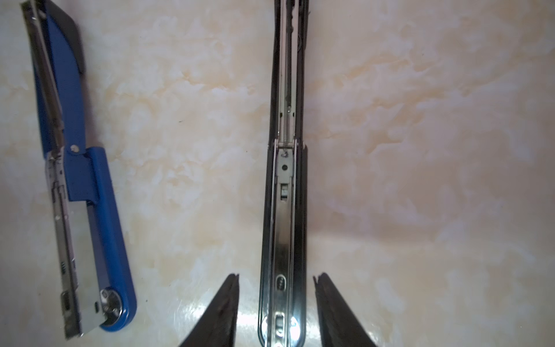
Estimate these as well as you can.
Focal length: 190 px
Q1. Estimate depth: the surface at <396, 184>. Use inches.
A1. Depth: 5.8 inches.

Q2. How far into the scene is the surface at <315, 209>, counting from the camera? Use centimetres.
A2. 15.5 centimetres, roughly.

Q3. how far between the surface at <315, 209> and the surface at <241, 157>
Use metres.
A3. Around 0.074 metres, point to point.

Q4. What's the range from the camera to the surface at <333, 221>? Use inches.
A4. Close to 6.0 inches.

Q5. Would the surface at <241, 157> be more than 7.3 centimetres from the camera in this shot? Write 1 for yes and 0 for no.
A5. 1

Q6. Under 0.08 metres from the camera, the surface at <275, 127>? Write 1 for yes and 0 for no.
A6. 0

